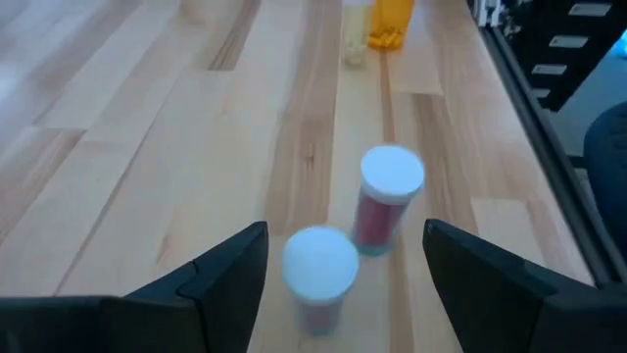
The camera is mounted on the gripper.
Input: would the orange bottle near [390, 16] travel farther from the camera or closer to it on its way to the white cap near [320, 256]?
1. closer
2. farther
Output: 1. closer
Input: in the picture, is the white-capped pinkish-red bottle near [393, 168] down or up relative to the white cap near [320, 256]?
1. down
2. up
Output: 2. up
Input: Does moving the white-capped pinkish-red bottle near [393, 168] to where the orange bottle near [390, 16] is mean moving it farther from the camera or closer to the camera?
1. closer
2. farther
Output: 2. farther
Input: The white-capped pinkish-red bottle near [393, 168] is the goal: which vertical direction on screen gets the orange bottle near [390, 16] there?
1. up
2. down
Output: 2. down
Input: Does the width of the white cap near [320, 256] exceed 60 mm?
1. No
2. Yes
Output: 1. No
